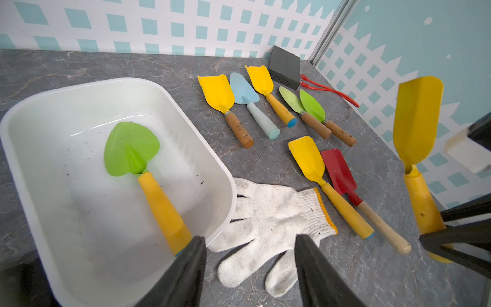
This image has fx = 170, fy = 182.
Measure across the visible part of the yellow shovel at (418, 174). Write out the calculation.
Physical span ≈ 17.2 cm
Opposite edges: (417, 78), (420, 233)
Apparent span = √((420 − 417)² + (233 − 78)²) = 155 px
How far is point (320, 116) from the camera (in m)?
0.47
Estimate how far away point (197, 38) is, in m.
0.46
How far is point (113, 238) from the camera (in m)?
0.20
